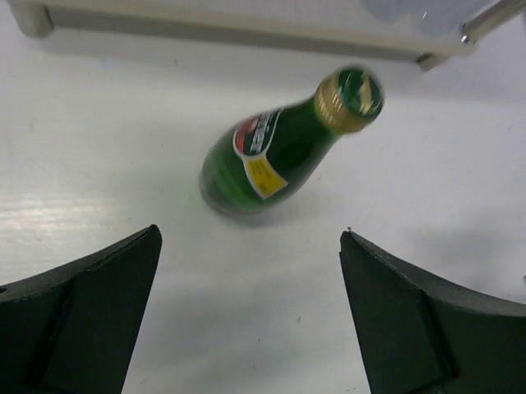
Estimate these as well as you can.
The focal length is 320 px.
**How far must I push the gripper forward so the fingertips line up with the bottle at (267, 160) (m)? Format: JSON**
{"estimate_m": 0.053}

